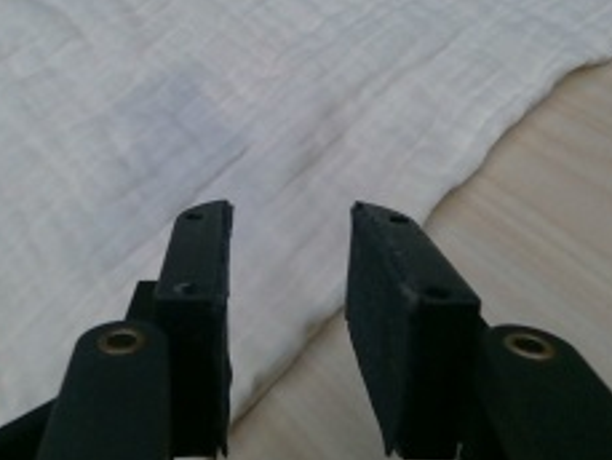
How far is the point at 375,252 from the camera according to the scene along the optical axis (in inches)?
3.46

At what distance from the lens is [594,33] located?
22.1 centimetres

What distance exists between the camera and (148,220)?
0.562ft

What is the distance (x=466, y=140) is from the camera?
193 millimetres

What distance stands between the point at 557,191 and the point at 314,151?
73mm

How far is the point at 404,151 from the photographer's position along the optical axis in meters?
0.19

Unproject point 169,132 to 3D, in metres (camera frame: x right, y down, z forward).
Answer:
(-0.046, -0.033, 0.189)

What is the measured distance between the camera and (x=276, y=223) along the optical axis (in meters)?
0.17

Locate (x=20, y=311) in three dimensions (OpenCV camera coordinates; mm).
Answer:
(-80, 23, 154)

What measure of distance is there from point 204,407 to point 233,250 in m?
0.10

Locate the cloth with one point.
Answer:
(108, 57)

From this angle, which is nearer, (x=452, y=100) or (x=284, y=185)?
(x=284, y=185)

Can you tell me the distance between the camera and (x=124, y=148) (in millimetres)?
186

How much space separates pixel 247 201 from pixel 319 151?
30 mm

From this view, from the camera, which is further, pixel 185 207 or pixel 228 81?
pixel 228 81

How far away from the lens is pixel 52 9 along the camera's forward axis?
22.1 cm

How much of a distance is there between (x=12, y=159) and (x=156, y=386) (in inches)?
5.96

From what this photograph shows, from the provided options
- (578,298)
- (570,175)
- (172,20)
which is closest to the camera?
(578,298)
